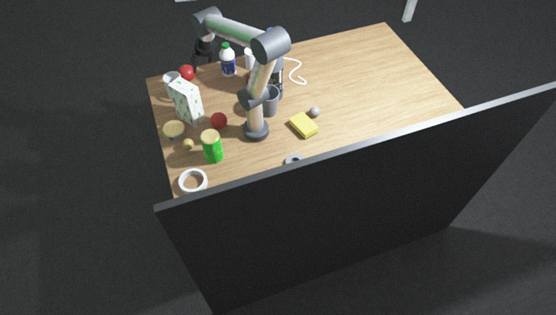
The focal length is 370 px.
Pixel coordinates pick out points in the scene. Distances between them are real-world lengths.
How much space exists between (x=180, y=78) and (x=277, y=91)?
36.1 cm

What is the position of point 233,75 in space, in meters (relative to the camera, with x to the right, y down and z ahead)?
(-0.192, -0.356, 1.599)

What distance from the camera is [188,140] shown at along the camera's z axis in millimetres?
1338

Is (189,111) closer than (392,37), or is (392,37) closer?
(189,111)

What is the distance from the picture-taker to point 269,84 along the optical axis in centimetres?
142.7

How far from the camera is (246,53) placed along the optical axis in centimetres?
155.8

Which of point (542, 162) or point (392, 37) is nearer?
point (392, 37)

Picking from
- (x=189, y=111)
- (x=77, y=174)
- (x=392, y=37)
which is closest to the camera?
(x=189, y=111)

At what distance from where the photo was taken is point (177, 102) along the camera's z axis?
4.495 ft

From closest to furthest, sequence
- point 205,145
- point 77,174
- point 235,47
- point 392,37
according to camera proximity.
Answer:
point 205,145, point 392,37, point 77,174, point 235,47

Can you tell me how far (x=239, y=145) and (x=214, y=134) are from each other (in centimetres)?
14.9

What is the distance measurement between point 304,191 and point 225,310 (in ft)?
2.875

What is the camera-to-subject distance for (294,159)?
52.31 inches

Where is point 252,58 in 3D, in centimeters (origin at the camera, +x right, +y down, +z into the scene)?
(-11.0, -41.8, 156.3)

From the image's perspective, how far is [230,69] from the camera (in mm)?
1565

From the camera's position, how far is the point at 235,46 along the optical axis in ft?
8.879

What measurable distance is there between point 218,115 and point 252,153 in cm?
19.5

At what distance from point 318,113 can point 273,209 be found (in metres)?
0.549

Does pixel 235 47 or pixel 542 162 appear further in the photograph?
pixel 235 47

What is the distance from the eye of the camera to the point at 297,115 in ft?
4.656

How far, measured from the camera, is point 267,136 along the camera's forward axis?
139.4cm

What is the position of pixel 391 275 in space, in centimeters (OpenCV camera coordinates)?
(52.9, 55.0, 171.6)

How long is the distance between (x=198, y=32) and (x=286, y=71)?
1.551 feet
